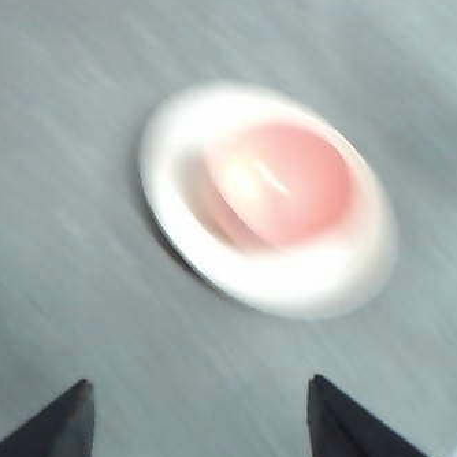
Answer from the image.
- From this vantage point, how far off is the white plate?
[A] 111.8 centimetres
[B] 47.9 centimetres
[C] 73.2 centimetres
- B
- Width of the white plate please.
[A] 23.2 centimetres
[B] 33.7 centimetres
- A
